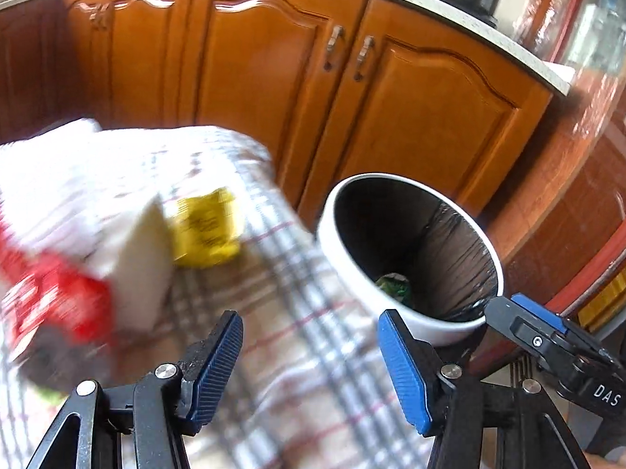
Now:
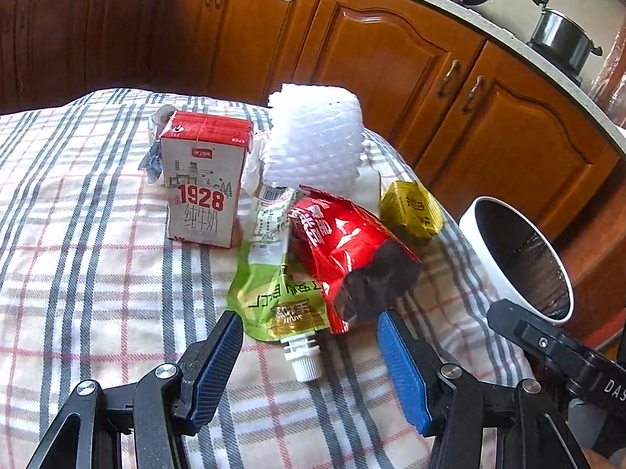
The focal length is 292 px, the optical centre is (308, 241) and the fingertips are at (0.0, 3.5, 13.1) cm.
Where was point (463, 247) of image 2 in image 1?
[301, 257]
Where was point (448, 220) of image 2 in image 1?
[281, 223]
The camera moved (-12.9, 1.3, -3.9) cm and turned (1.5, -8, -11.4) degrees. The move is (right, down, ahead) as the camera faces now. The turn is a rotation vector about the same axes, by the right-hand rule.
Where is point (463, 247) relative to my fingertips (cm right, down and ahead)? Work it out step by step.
Same point in image 1: (301, 257)
Lens distortion: too large to triangulate
Depth ≈ 25.5 cm
Right of the camera ≈ 15.0 cm
Down from the camera ≈ 0.7 cm
From the fingertips = (right, down, depth) − fingertips = (15.0, 0.7, 25.5) − (0.0, 3.5, 13.1) = (15.0, -2.8, 12.4) cm
Would the fingertips close on that exact spot? no
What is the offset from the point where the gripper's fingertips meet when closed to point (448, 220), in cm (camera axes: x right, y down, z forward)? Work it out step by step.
Same point in image 1: (281, 223)
Lens distortion: too large to triangulate
Depth ≈ 27.4 cm
Right of the camera ≈ 14.3 cm
Down from the camera ≈ -2.2 cm
From the fingertips = (right, down, depth) − fingertips = (14.3, -2.2, 27.4) − (0.0, 3.5, 13.1) = (14.3, -5.7, 14.3) cm
Would the fingertips close on that exact spot? no
